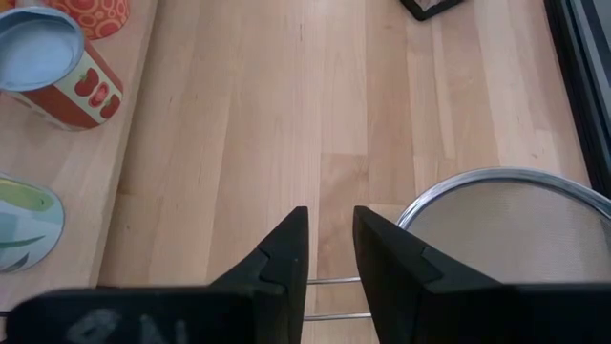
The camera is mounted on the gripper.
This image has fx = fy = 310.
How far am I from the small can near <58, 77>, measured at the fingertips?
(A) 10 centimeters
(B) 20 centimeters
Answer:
(B)
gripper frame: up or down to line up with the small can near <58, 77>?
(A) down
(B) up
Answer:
(B)
